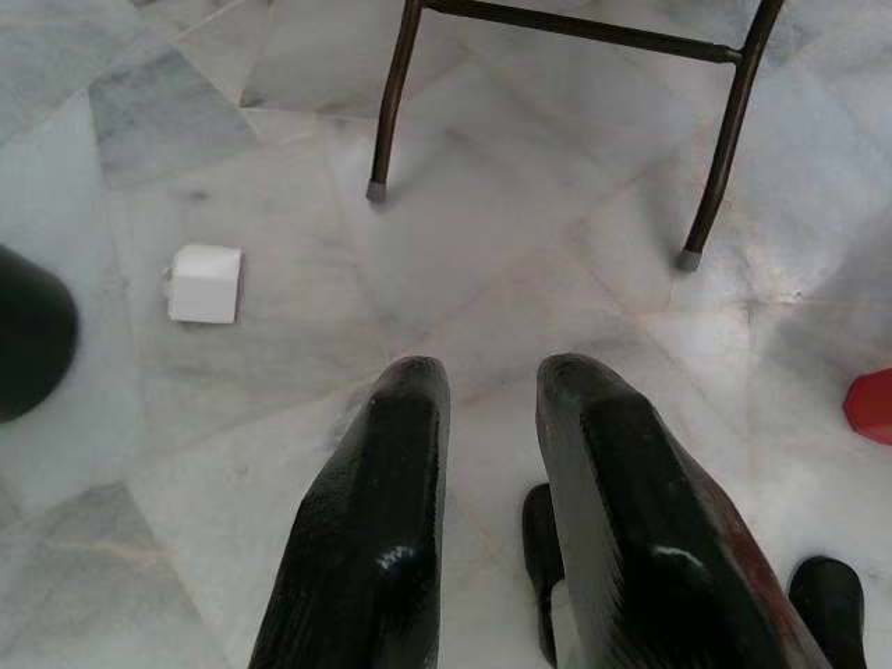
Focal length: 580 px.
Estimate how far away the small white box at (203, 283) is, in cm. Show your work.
Physical size ~ 10.7 cm
Opposite edges: (200, 323), (206, 245)
Size in the image = sqrt((206 - 200)**2 + (323 - 245)**2) = 78 px
Depth = focal length * physical size / size in the image = 580 * 10.7 / 78 = 79.6 cm
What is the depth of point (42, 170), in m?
0.839
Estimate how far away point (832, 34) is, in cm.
78.0
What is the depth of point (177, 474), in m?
0.709
